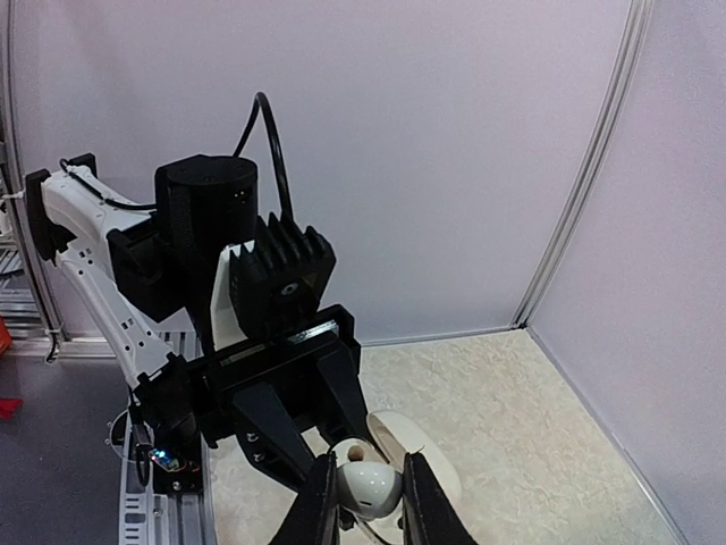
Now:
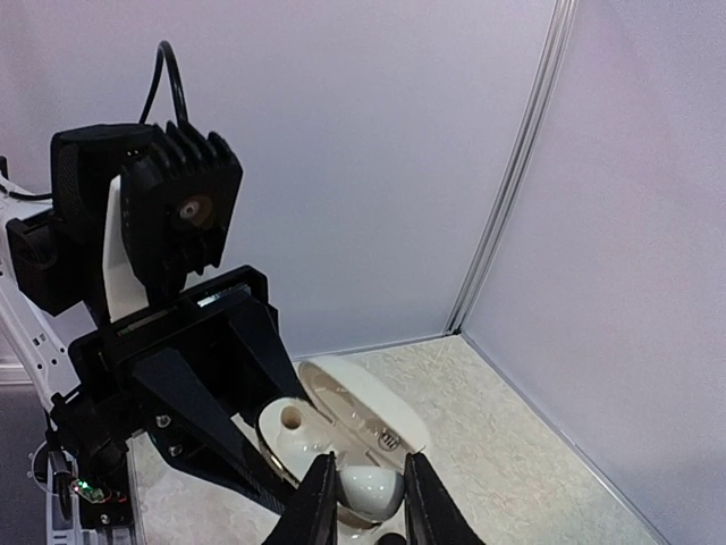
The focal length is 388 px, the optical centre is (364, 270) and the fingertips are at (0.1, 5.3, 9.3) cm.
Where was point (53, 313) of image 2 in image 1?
[156, 319]
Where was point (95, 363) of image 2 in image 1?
[200, 385]
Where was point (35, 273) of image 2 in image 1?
[140, 284]
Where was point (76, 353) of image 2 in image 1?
[184, 376]
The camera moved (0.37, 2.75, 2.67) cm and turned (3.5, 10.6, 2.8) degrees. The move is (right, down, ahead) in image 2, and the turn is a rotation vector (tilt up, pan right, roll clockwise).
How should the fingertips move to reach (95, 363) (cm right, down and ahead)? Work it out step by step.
In image 1: (200, 385)
Lens distortion: too large to triangulate
Depth by eye ~ 12.8 cm
Right of the camera ~ -10.9 cm
Down from the camera ~ 3.8 cm
From the fingertips = (right, down, depth) - fingertips = (-10.9, 3.8, 12.8) - (0.1, 5.3, 9.3) = (-11.0, -1.5, 3.5) cm
If I closed now, would that point be between the fingertips? no
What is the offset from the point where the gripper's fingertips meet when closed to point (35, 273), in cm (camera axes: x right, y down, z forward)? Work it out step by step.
In image 1: (140, 284)
Lens distortion: too large to triangulate
Depth by eye ~ 18.3 cm
Right of the camera ~ -20.8 cm
Down from the camera ~ 0.1 cm
From the fingertips = (right, down, depth) - fingertips = (-20.8, 0.1, 18.3) - (0.1, 5.3, 9.3) = (-20.9, -5.2, 9.0) cm
If I closed now, would that point be between the fingertips? no
